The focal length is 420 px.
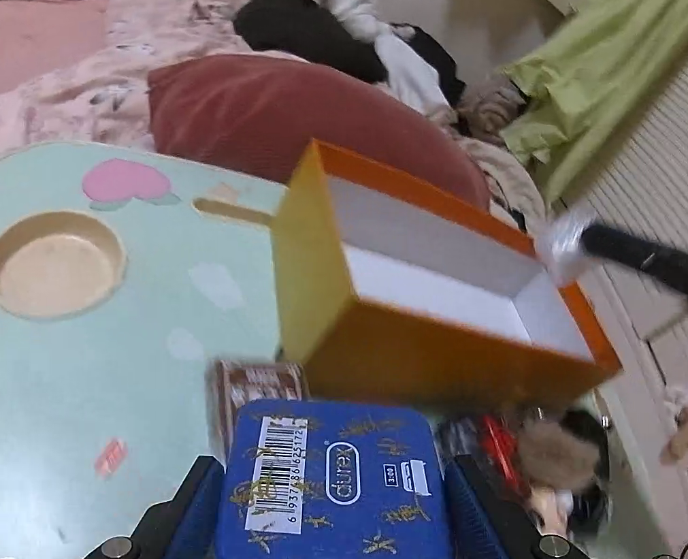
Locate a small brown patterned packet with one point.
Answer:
(256, 389)

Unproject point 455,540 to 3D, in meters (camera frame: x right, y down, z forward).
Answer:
(0.029, 0.064, 0.087)

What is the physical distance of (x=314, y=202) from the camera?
0.21m

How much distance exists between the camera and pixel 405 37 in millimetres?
1047

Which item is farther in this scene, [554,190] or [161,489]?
[554,190]

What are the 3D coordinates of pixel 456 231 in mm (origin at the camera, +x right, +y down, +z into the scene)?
(83, -38, 305)

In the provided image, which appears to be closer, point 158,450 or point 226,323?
point 158,450

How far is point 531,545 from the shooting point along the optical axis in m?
0.06

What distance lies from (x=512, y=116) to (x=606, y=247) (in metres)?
1.11

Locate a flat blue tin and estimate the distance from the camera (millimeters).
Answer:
(335, 491), 94 millimeters

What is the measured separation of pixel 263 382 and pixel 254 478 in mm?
73

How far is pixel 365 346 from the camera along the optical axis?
0.579 ft

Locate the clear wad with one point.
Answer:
(567,240)

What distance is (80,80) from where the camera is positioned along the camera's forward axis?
431mm

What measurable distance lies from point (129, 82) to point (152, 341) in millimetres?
470

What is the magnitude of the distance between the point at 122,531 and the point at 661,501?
91.0 cm

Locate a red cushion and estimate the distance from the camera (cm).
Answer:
[281,109], 31.6 cm

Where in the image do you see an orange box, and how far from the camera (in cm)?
(402, 341), 17.8 cm

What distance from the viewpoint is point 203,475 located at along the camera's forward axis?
90 mm

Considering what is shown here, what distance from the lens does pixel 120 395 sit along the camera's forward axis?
0.501 feet

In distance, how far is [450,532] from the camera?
3.46 inches

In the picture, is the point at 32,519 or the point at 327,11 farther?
the point at 327,11
